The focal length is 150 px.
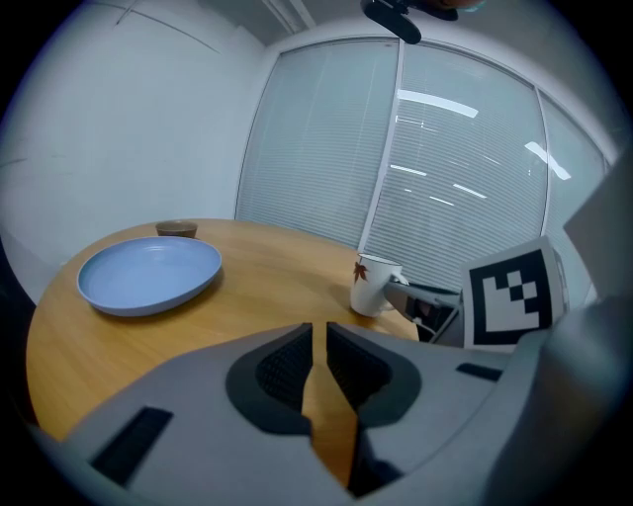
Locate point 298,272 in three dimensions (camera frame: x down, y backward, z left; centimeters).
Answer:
(4.6, -33.1, 4.0)

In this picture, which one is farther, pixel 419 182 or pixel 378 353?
pixel 419 182

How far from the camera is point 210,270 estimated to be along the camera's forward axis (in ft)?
0.716

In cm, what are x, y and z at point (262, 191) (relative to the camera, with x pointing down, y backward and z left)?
(-44.3, -100.4, 38.9)

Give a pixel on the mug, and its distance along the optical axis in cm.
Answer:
(371, 285), 20.4 cm

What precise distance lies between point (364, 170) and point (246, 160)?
0.914m

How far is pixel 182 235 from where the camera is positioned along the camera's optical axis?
0.269 meters

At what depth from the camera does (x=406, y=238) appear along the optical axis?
678 millimetres

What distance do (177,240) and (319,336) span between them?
13.24 inches

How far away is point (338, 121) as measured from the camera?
27.48 inches

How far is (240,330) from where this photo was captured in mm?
149

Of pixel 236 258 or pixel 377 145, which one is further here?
pixel 377 145

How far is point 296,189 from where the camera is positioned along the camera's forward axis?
0.894 metres

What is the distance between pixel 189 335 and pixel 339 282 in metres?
0.284

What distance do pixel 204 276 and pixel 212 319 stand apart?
9.2 cm

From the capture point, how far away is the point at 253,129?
0.936 metres

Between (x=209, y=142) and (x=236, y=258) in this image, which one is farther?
(x=209, y=142)

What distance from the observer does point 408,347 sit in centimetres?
6.3
